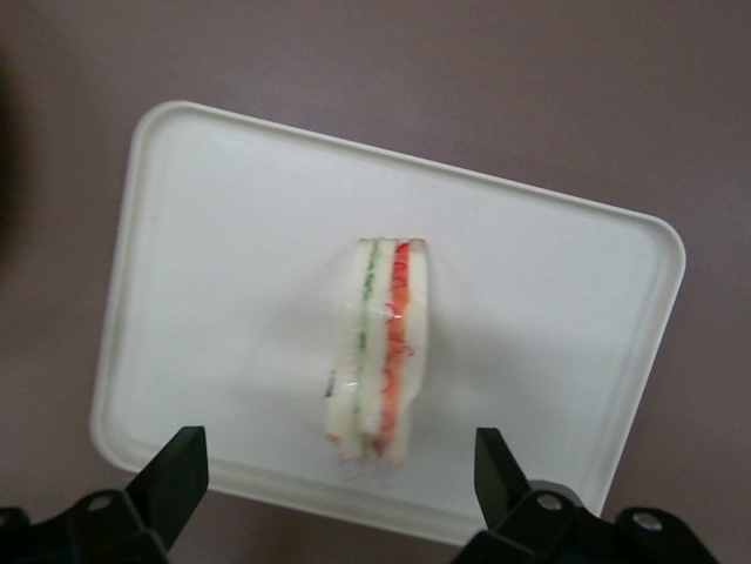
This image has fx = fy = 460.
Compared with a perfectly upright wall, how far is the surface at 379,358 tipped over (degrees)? 49
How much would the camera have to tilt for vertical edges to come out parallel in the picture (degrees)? 82
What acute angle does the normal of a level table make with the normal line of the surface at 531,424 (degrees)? 0
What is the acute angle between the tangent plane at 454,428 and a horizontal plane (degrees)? 0
